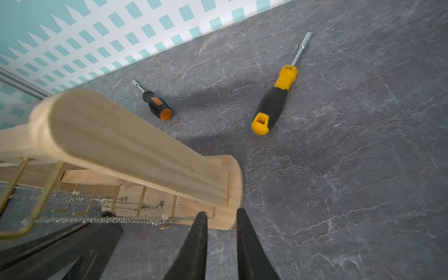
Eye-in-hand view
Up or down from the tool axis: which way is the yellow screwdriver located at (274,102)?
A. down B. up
B
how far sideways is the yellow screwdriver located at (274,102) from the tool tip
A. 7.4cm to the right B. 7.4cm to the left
A
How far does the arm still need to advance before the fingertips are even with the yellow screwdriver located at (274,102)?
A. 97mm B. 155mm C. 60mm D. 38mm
B
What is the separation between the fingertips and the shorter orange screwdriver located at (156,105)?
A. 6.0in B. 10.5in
B
